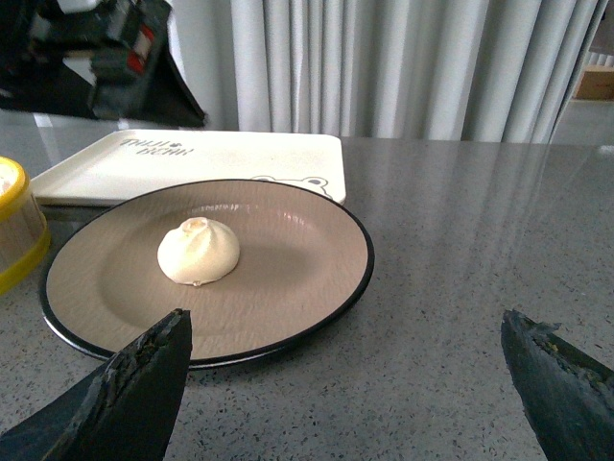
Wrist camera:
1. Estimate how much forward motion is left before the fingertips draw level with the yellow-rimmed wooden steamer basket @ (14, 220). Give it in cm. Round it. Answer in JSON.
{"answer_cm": 20}
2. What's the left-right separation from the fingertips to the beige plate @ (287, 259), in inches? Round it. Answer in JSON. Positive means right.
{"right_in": -1}
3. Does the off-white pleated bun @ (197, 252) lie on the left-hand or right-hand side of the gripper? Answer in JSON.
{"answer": "left"}
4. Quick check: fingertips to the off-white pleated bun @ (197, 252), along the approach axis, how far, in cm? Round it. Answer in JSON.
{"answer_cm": 15}
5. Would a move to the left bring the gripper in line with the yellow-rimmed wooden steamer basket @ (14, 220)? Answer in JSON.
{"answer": true}
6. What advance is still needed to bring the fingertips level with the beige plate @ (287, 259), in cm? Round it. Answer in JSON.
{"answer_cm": 18}
